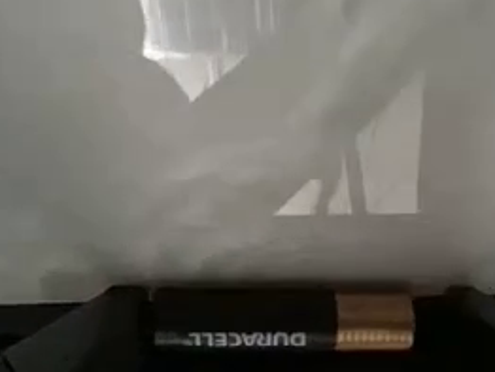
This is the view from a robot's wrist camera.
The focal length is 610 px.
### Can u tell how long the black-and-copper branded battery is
0.043 m

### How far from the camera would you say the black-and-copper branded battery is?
0.101 m

